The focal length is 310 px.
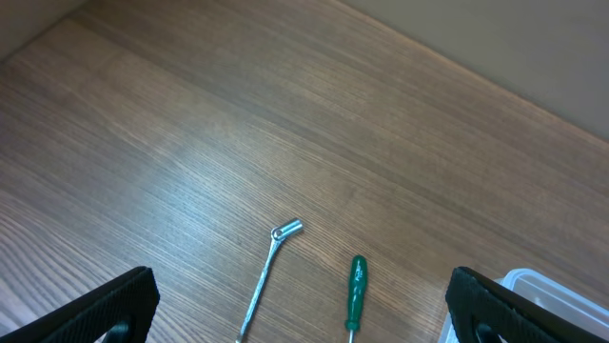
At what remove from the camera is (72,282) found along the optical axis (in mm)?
304

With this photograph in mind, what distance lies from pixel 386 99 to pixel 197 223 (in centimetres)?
30.0

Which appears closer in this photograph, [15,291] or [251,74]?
[15,291]

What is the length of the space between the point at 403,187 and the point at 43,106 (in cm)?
45.6

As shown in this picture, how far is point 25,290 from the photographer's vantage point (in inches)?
11.69

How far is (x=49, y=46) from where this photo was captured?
0.410m

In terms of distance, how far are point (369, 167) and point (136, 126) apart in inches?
11.58

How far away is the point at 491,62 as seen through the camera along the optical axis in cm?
45.9

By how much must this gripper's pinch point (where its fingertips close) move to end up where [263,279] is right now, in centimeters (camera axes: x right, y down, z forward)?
(-4.3, 7.9, 22.9)

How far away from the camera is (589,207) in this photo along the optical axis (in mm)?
406

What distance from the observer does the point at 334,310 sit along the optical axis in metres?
0.322

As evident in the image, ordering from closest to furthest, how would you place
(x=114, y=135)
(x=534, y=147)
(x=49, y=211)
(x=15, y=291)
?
(x=15, y=291) < (x=49, y=211) < (x=114, y=135) < (x=534, y=147)

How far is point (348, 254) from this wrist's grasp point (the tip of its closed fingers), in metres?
0.262

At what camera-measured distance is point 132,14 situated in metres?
0.448

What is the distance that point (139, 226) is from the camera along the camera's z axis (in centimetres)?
33.2

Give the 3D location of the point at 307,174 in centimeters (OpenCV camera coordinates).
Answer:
(0.4, 0.3, 37.8)

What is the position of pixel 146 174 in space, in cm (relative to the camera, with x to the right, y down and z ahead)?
(-18.3, 0.3, 35.5)

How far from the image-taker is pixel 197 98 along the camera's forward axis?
1.325 feet

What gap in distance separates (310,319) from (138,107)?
12.87 inches

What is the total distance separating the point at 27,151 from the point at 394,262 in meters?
0.438

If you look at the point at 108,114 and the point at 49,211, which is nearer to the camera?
the point at 49,211

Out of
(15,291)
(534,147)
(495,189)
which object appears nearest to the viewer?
(15,291)

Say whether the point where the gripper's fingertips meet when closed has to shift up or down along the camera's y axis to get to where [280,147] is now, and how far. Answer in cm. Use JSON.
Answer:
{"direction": "up", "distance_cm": 6.6}

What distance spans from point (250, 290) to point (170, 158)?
0.179 metres

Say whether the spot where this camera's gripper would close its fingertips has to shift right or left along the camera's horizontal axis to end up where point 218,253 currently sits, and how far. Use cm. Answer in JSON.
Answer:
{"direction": "left", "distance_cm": 9.2}

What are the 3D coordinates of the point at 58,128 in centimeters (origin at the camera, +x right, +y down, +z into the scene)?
(-29.5, -5.3, 36.6)
